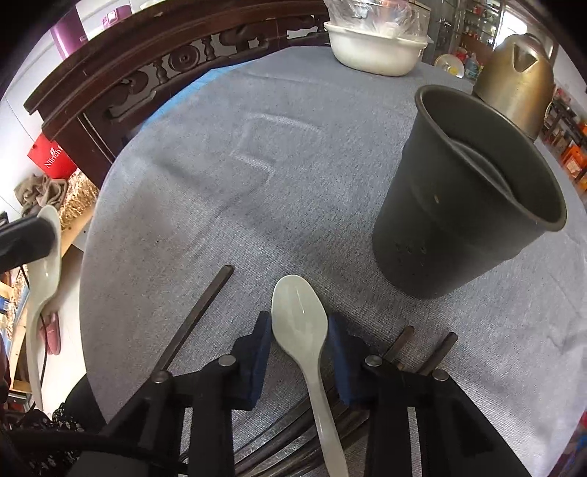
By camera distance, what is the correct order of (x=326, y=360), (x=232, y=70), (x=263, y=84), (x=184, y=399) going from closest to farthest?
(x=184, y=399) < (x=326, y=360) < (x=263, y=84) < (x=232, y=70)

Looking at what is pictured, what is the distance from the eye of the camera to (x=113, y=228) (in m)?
0.17

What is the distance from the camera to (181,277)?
0.467 feet

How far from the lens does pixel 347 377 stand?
74mm

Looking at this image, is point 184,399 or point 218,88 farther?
point 218,88

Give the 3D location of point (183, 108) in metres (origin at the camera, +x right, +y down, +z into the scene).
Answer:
(-0.163, -0.214, 0.240)

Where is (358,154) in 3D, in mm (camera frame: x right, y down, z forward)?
(54, -91, 178)

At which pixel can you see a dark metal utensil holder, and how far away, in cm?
(466, 205), 5.6 cm

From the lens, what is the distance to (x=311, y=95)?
22.7 centimetres

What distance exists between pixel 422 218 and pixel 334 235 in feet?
0.24

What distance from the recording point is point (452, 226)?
0.07 meters

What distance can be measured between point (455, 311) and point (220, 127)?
0.28 metres

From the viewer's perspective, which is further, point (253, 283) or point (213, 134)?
point (213, 134)

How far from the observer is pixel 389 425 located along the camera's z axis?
49mm

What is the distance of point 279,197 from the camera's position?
162 mm

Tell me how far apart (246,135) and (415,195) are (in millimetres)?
182

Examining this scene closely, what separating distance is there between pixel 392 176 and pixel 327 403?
171 mm

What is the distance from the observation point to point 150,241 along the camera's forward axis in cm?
15.6
